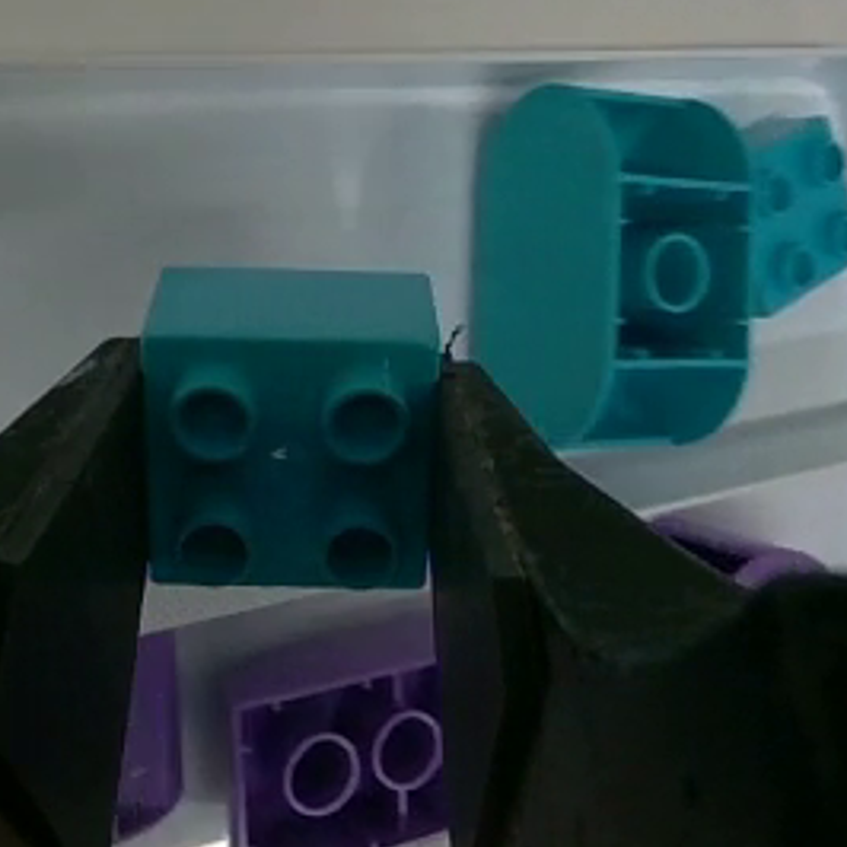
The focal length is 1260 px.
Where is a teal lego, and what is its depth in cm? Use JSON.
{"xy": [288, 380], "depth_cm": 13.1}
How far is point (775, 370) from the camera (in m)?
0.273
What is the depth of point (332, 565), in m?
0.136
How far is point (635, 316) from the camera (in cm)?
21.1
